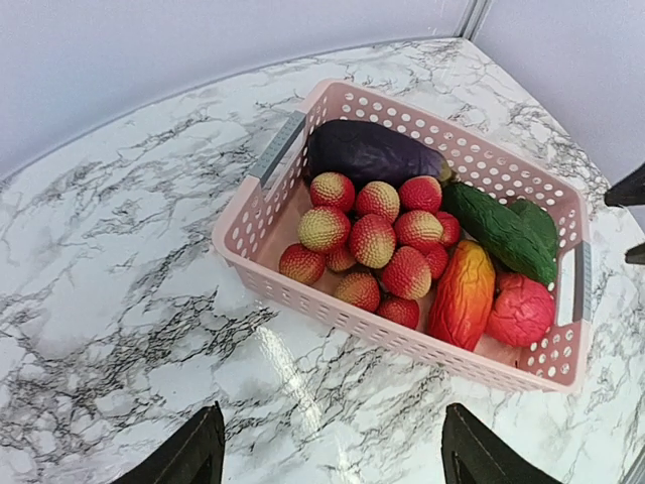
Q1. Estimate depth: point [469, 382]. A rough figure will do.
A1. I'd say 271 mm.

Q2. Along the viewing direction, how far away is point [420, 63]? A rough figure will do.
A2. Close to 481 mm.

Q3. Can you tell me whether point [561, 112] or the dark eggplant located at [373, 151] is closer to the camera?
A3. The dark eggplant located at [373, 151] is closer to the camera.

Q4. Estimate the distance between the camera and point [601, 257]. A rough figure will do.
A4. About 357 mm from the camera.

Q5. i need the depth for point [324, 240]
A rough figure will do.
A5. Approximately 244 mm.

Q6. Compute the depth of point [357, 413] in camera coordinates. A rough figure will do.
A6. 252 mm or so.

